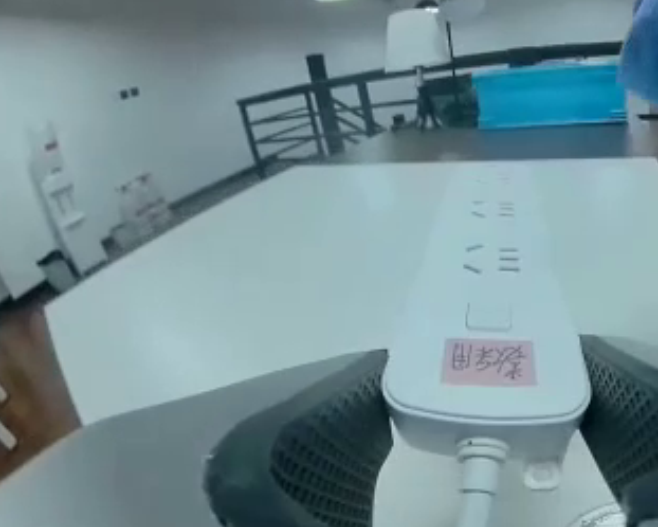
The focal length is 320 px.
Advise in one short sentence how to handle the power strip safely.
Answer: Grip it by the sides of its casing, keep it dry, and avoid pulling on its cord.
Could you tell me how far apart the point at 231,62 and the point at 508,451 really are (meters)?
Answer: 4.86
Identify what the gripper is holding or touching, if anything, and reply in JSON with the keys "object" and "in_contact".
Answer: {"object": "white power strip", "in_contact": true}
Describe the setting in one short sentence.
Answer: It is an indoor room with white walls, a white tabletop in front, and a dark railing in the background.
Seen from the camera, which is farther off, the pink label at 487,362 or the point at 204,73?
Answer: point at 204,73
